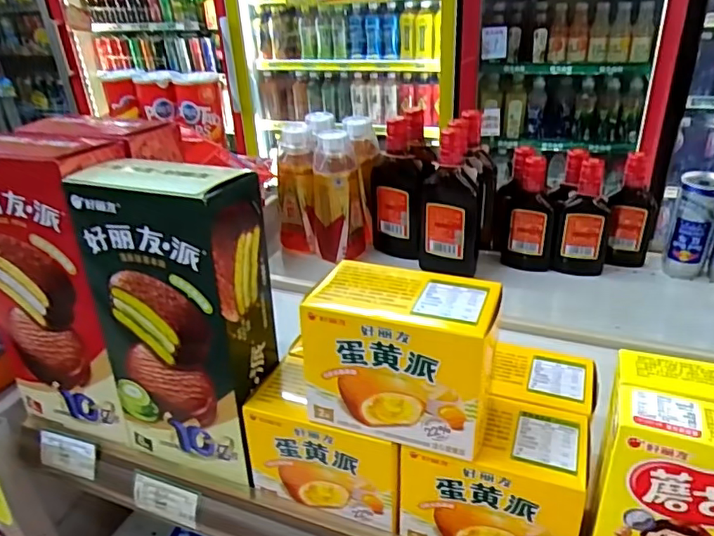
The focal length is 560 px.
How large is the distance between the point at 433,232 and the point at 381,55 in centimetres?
157.8

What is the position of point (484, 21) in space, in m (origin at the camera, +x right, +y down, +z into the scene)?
(0.440, -0.851, 1.923)

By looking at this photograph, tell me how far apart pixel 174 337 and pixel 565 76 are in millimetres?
2002

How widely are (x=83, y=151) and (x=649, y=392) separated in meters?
0.38

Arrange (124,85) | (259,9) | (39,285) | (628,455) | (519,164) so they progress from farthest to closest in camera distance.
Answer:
(259,9)
(124,85)
(519,164)
(39,285)
(628,455)

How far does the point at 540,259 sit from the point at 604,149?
54.54 inches

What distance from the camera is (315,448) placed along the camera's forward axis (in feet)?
1.19

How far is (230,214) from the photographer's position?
1.105 ft

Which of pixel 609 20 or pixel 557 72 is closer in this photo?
pixel 609 20

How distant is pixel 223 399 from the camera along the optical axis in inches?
14.48

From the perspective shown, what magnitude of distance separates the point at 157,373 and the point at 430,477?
0.646 feet

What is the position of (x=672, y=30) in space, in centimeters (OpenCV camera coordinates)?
(93.1, -70.1, 164.7)

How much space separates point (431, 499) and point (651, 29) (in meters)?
1.89

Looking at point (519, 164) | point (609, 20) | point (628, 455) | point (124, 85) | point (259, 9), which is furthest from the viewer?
point (259, 9)

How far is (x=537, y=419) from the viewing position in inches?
13.92

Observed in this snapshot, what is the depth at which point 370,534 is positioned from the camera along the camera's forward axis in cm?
37.6

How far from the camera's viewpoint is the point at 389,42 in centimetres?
209.4

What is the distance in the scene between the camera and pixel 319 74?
7.440ft

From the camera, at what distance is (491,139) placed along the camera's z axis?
6.457ft

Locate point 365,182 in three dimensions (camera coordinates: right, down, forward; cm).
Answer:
(1.3, -12.7, 82.9)

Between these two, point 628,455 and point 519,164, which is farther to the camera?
point 519,164

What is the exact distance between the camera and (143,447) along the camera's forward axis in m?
0.43

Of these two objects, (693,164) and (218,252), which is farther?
(693,164)
